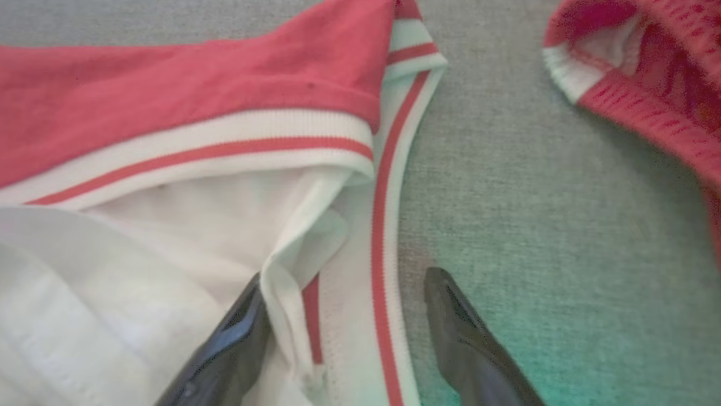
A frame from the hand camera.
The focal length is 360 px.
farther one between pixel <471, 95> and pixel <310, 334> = pixel <471, 95>
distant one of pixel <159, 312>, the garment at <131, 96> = the garment at <131, 96>
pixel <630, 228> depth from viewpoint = 103 millimetres
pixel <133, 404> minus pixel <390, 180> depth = -37 millimetres
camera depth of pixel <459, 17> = 145 millimetres
